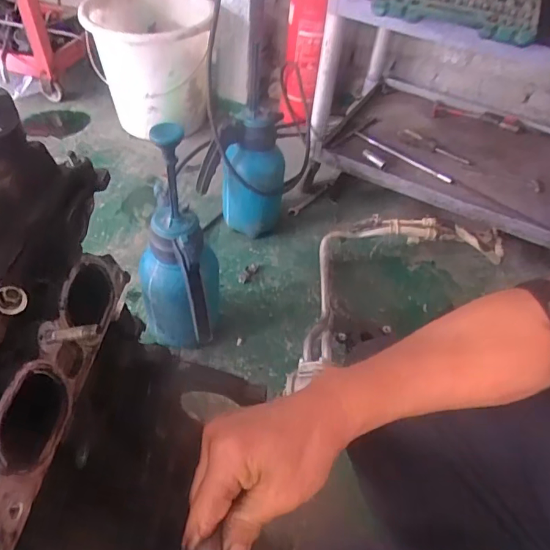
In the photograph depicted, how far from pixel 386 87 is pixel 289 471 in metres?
1.312

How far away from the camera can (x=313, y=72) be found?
130.6 cm

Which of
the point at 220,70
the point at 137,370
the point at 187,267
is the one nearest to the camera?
the point at 137,370

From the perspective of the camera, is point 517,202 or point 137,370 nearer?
point 137,370

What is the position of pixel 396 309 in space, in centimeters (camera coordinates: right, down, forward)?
(25.9, 7.4, 102.7)

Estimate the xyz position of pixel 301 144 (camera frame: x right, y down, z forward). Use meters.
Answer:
(0.076, -0.380, 1.402)

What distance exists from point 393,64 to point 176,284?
1.075 metres

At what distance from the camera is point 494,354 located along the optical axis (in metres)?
0.335

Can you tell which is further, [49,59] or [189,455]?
[49,59]

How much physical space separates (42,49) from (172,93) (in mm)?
353

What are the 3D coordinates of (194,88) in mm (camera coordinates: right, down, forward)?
(-207, -478, 1225)

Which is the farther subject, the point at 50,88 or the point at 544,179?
the point at 50,88

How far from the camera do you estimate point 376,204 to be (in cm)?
125.4

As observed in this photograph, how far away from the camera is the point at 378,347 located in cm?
88.3

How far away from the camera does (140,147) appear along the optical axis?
123.9 centimetres

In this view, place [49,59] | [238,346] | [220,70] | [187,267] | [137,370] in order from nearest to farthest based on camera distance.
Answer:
[137,370] < [187,267] < [238,346] < [49,59] < [220,70]

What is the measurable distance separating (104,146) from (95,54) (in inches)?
11.06

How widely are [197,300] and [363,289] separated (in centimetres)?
43.1

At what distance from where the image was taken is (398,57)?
1439mm

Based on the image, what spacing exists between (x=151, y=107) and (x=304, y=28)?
1.446ft

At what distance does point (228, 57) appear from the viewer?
135.2 centimetres

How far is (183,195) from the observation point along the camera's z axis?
125.0cm

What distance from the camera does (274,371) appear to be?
898 millimetres
